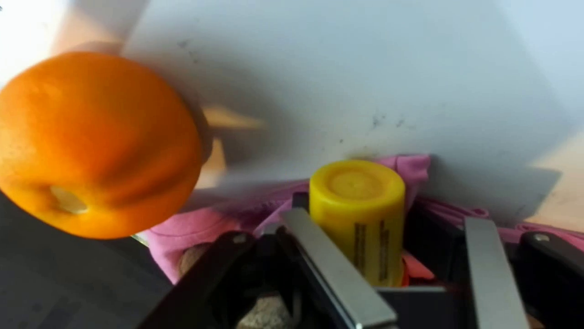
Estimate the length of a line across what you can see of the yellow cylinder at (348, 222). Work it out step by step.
Actual size: about 3.5 cm
Edge pixels: (314, 222), (404, 223)
Apparent size = sqrt((404 - 314)^2 + (223 - 222)^2) = 90 px
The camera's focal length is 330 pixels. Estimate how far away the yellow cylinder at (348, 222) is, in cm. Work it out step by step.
Distance from the camera = focal length * actual size / apparent size = 330 * 3.5 / 90 = 12.8 cm
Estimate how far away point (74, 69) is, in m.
0.117
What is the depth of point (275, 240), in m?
0.123
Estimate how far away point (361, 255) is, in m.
0.124
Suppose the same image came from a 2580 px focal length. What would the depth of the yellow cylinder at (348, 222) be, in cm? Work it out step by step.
Distance from the camera = focal length * actual size / apparent size = 2580 * 3.5 / 90 = 100.3 cm
